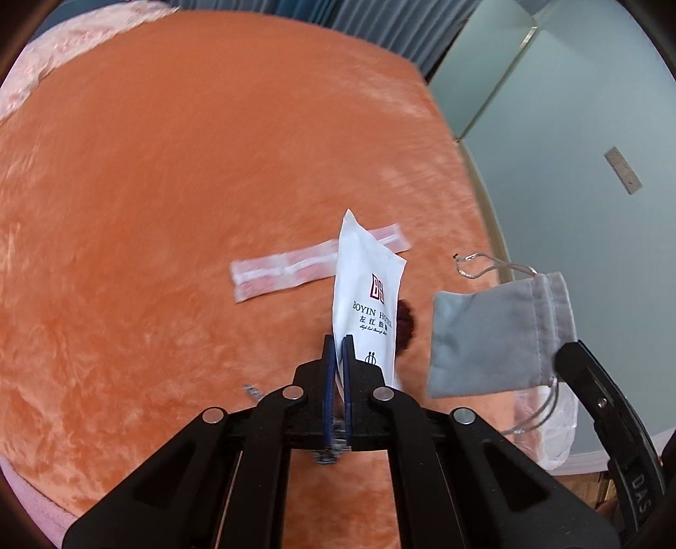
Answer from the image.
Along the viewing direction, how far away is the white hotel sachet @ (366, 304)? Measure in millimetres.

roughly 132 millimetres

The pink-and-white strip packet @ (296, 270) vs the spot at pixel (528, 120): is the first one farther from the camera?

nope

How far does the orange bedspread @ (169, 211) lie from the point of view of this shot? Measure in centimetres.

roughly 24.1 centimetres

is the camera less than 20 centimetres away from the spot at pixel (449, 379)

yep

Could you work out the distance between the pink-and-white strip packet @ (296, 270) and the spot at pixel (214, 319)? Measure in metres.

roughly 0.096 metres

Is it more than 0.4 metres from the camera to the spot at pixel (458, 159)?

yep

